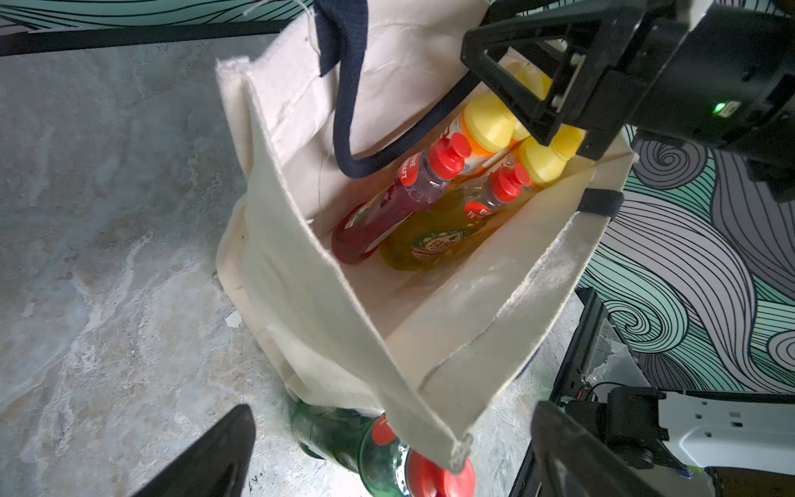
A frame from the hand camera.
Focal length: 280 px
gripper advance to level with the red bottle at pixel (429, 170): 17.5 cm
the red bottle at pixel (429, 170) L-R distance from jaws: right: 3.1 cm
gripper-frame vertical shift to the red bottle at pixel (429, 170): up: 4.1 cm
